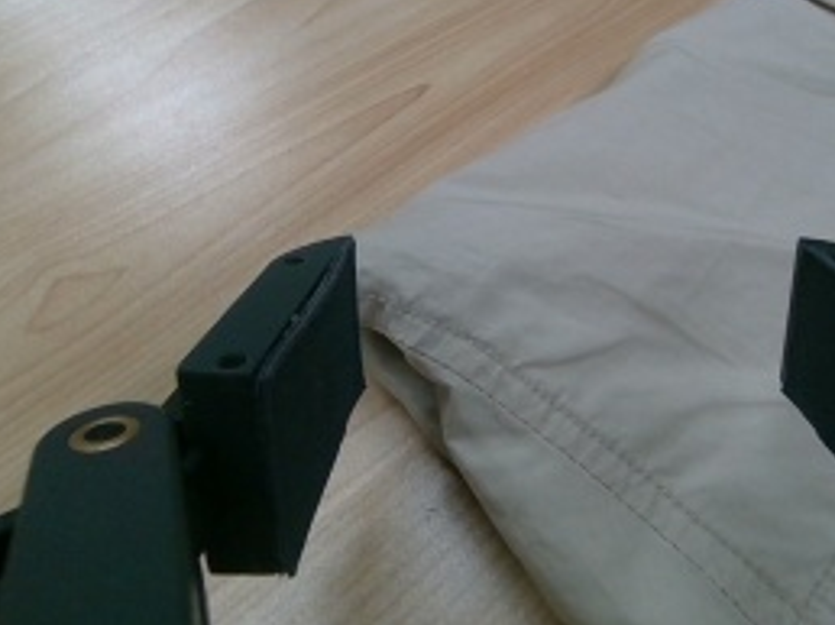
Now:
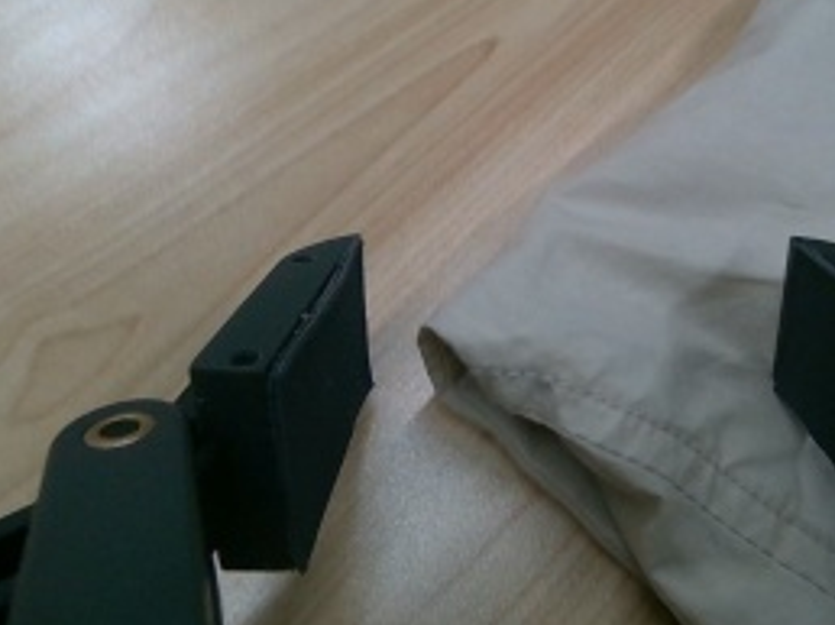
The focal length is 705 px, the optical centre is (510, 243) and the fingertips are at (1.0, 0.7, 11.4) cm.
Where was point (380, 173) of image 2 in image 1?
[319, 178]
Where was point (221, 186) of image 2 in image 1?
[200, 182]
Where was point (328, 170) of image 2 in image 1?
[280, 174]
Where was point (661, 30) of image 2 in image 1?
[563, 82]
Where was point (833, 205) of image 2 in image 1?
[649, 197]
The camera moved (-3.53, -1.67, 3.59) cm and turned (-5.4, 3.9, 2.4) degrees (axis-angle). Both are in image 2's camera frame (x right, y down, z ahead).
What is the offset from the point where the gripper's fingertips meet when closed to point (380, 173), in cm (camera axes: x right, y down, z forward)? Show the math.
Same point in image 1: (319, 178)
Lens distortion: small
Corrected for the turn = (319, 178) rotated by (5.4, -3.9, -2.4) degrees = (259, 117)
Parallax in x = 259 − 380 = -121 px
Pixels from centre = 259 − 510 = -251 px
Depth = (focal length × move right − pixels from centre × move ahead) / parallax = (705 × (-3.53) − (-251) × 3.59) / (-121) = (-2488.65 − (-901.09)) / (-121) = -1587.56 / (-121) = 13.1 cm
Right of the camera = (x − centre x) × depth / focal length = (380 − 510) × 13.1 / 705 = -2.4 cm
Down from the camera = (y − centre y) × depth / focal length = (173 − 243) × 13.1 / 705 = -1.3 cm
Offset = (right, down, depth) − fingertips = (-2.4, -1.3, 13.1) − (1.0, 0.7, 11.4) = (-3.4, -2.0, 1.7) cm
Would the fingertips close on that exact spot? no
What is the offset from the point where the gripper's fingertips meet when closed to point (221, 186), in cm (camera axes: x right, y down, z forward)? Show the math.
Same point in image 1: (200, 182)
Lens distortion: small
Corrected for the turn = (200, 182) rotated by (5.4, -3.9, -2.4) degrees = (133, 126)
Parallax in x = 133 − 221 = -88 px
Pixels from centre = 133 − 510 = -377 px
Depth = (focal length × move right − pixels from centre × move ahead) / parallax = (705 × (-3.53) − (-377) × 3.59) / (-88) = (-2488.65 − (-1353.43)) / (-88) = -1135.22 / (-88) = 12.9 cm
Right of the camera = (x − centre x) × depth / focal length = (221 − 510) × 12.9 / 705 = -5.3 cm
Down from the camera = (y − centre y) × depth / focal length = (186 − 243) × 12.9 / 705 = -1.0 cm
Offset = (right, down, depth) − fingertips = (-5.3, -1.0, 12.9) − (1.0, 0.7, 11.4) = (-6.3, -1.7, 1.5) cm
Would the fingertips close on that exact spot? no
